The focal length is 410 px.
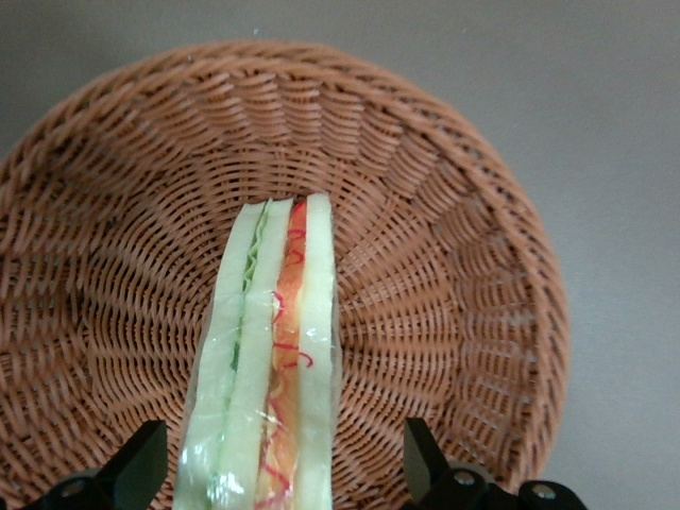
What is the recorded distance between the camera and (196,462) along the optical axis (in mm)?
132

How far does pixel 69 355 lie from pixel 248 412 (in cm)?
15.1

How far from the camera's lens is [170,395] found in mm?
235

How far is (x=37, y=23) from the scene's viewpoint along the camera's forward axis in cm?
22.7

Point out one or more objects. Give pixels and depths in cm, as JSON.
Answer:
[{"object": "sandwich", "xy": [272, 360], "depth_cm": 15.0}, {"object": "basket", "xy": [446, 276], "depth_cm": 22.9}]

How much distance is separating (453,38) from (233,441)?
0.229 metres

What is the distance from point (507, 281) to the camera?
0.638ft

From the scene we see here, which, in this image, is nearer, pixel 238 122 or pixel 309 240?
pixel 309 240

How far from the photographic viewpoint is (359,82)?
0.578ft

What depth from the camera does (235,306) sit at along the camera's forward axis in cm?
16.4

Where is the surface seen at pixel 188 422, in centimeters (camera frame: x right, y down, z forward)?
(-5.3, 5.6, 14.1)

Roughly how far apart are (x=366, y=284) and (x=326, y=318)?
6.8 centimetres

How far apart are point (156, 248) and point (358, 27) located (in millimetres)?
166

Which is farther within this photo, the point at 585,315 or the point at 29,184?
the point at 585,315

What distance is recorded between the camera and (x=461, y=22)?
229mm

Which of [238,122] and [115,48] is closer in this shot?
[238,122]

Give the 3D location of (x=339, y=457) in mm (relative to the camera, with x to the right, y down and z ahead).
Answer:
(-2, 116, 241)

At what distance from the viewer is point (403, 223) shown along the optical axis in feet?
0.736
